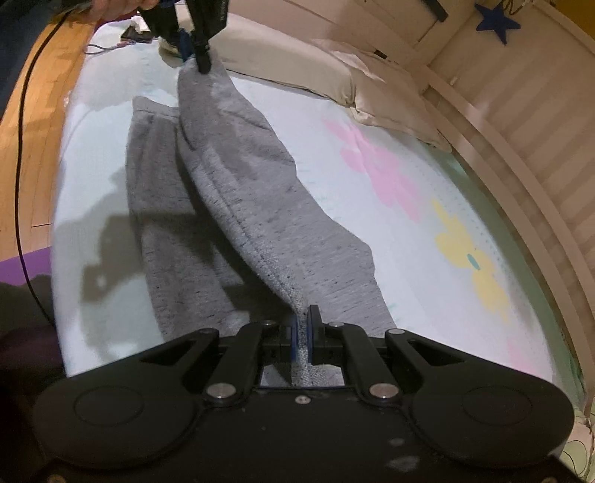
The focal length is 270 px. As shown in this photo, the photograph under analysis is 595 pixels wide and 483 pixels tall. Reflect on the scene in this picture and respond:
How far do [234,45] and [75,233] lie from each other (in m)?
0.485

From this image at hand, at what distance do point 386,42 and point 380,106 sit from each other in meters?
0.422

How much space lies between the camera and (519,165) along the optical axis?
83.2 cm

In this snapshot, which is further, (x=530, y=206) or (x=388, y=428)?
(x=530, y=206)

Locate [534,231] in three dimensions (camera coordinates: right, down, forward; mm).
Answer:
(954, -45, 816)

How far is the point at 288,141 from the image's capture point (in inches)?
16.23

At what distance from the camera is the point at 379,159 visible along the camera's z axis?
55.6 centimetres

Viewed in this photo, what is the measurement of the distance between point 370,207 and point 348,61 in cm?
66.2

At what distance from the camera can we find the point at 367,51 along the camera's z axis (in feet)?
2.841

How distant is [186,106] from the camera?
0.704ft

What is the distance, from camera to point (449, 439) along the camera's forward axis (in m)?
0.036

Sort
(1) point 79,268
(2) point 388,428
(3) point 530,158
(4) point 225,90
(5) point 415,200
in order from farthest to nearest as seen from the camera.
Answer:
1. (3) point 530,158
2. (5) point 415,200
3. (4) point 225,90
4. (1) point 79,268
5. (2) point 388,428

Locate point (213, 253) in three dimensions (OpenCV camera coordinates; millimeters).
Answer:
(-71, 9, 220)

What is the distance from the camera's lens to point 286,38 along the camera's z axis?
1.725 feet

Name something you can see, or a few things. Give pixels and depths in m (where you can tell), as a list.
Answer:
- wooden floor (33, 93)
- slatted bed rail (521, 156): 0.841 m
- bed sheet (366, 155): 0.533 m

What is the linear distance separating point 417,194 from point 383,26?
0.763 m

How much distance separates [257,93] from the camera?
0.476m

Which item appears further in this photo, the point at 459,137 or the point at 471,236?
the point at 459,137
